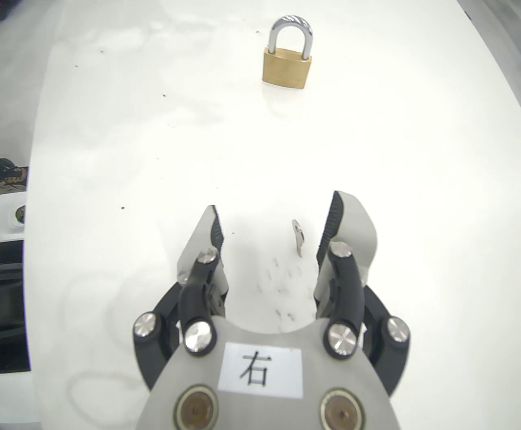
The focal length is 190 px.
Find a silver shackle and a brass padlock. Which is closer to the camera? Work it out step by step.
Silver shackle: pixel (290, 20), depth: about 15.0 cm
Brass padlock: pixel (286, 67), depth: about 17.8 cm
Comparison: 15.0 < 17.8
Closer to the camera: silver shackle
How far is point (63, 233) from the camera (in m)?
0.151
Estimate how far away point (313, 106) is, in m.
0.190
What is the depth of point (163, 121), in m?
0.178
